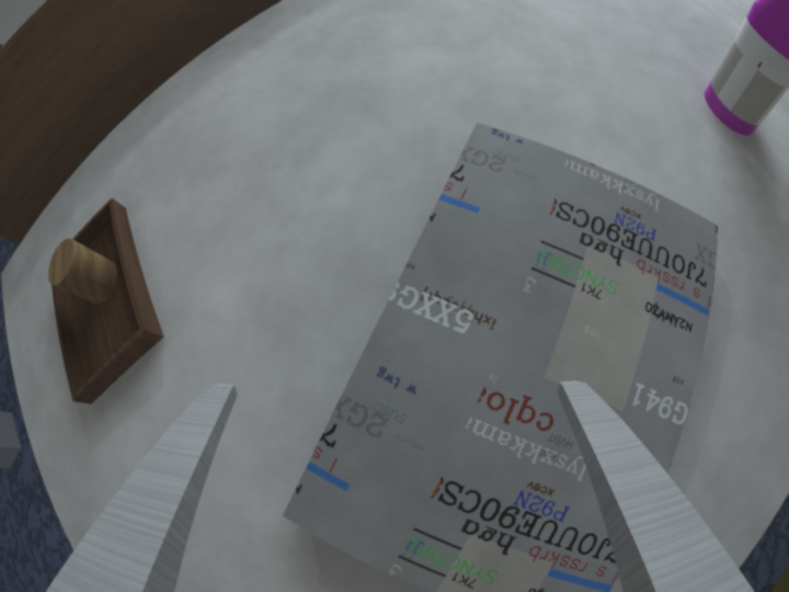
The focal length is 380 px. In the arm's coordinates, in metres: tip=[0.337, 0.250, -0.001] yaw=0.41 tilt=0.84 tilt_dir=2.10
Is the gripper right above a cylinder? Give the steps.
Cylinder: pixel (82, 272)
Where the gripper would land if it went straight down: (411, 398)
Gap right in the image ≈ -0.214 m
Gap up in the image ≈ 0.068 m
Image right, in the arm's axes = (cos(yaw), sin(yaw)) = (cos(0.41), sin(0.41)) = (0.917, 0.399)
Image up, in the arm's axes = (-sin(yaw), cos(yaw)) = (-0.399, 0.917)
Move = gap right × image right + gap up × image up = -0.214 × (0.917, 0.399) + 0.068 × (-0.399, 0.917) = (-0.223, -0.023) m
New position = tip + move = (0.337, 0.250) + (-0.223, -0.023) = (0.114, 0.227) m
Length of the move = √((-0.223)² + (-0.023)²) = 0.224 m
Lined up (within 0.02 m)? 0.224 ≥ 0.02, so no
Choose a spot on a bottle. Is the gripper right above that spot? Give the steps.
Bottle: pixel (742, 78)
Where the gripper would land if it went straight down: (411, 398)
Gap right in the image ≈ 0.252 m
Gap up in the image ≈ 0.190 m
Image right, in the arm's axes = (cos(yaw), sin(yaw)) = (cos(0.41), sin(0.41)) = (0.917, 0.399)
Image up, in the arm's axes = (-sin(yaw), cos(yaw)) = (-0.399, 0.917)
Move = gap right × image right + gap up × image up = 0.252 × (0.917, 0.399) + 0.190 × (-0.399, 0.917) = (0.155, 0.275) m
New position = tip + move = (0.337, 0.250) + (0.155, 0.275) = (0.492, 0.525) m
Length of the move = √(0.155² + 0.275²) = 0.316 m
Lined up (within 0.02 m)? 0.316 ≥ 0.02, so no
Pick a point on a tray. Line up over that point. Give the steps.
Tray: pixel (109, 318)
Where the gripper would land if it went straight down: (411, 398)
Gap right in the image ≈ -0.214 m
Gap up in the image ≈ 0.045 m
Image right, in the arm's axes = (cos(yaw), sin(yaw)) = (cos(0.41), sin(0.41)) = (0.917, 0.399)
Image up, in the arm's axes = (-sin(yaw), cos(yaw)) = (-0.399, 0.917)
Move = gap right × image right + gap up × image up = -0.214 × (0.917, 0.399) + 0.045 × (-0.399, 0.917) = (-0.214, -0.044) m
New position = tip + move = (0.337, 0.250) + (-0.214, -0.044) = (0.123, 0.206) m
Length of the move = √((-0.214)² + (-0.044)²) = 0.218 m
Lined up before the move (within 0.02 m)? 0.218 ≥ 0.02, so no
